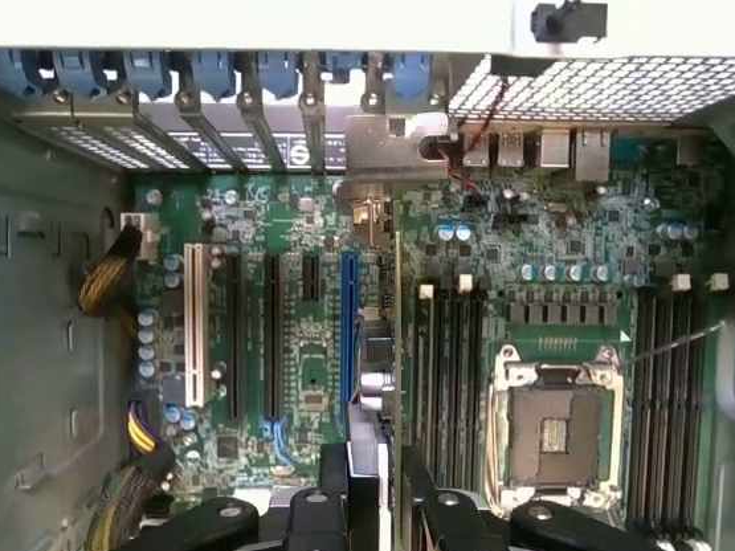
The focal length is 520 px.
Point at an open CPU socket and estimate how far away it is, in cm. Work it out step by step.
Location: (558, 428)
Edges: (486, 429), (620, 431)
Apparent size = sqrt((620 - 486)^2 + (431 - 429)^2) = 134 px
Actual size ≈ 7.6 cm
Depth = focal length * actual size / apparent size = 520 * 7.6 / 134 = 29.5 cm
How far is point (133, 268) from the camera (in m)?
0.281
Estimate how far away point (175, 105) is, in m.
0.170
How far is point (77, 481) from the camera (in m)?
0.234
